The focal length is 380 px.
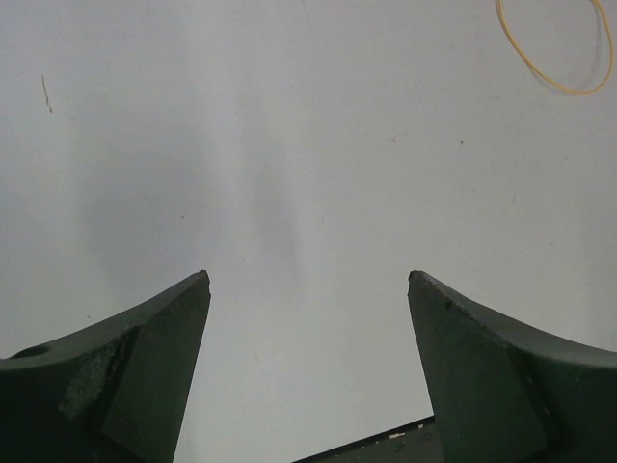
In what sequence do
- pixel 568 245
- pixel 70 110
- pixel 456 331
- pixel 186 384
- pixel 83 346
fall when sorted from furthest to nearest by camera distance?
pixel 568 245
pixel 70 110
pixel 186 384
pixel 456 331
pixel 83 346

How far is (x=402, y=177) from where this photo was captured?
1.103 ft

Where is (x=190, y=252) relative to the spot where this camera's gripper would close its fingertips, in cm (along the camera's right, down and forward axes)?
(-9.1, -0.4, 13.9)

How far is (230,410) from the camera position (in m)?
0.300

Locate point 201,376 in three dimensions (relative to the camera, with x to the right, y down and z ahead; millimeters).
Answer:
(-87, 111, 293)

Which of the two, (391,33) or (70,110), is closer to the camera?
(70,110)

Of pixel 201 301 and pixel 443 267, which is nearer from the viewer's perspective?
pixel 201 301

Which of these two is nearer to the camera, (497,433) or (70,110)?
(497,433)

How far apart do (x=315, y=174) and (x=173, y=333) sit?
8.80 inches

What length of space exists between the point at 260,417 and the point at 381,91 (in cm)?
29.4

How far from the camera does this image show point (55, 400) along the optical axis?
0.060m

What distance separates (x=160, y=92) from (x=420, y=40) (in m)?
0.230

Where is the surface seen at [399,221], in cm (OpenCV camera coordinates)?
(7.8, -1.2, 33.7)

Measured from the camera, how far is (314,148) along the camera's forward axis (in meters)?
0.314

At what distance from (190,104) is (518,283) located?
0.345m

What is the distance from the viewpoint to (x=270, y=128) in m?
0.303

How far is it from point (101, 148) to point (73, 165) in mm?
23

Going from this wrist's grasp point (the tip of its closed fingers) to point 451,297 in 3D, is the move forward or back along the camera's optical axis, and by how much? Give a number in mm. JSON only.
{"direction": "back", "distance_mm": 38}

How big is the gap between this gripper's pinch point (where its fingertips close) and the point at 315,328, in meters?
0.180

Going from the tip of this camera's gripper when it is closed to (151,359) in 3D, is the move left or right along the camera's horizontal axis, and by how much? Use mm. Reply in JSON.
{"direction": "left", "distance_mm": 39}

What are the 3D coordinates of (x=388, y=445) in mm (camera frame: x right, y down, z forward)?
(69, 190, 337)

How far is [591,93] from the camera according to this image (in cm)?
39.3

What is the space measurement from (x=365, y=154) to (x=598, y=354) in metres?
0.273

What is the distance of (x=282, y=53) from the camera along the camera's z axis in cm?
30.5

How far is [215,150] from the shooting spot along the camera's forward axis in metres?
0.292

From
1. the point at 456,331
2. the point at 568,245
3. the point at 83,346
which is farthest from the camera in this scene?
the point at 568,245

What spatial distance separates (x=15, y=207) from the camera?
257mm
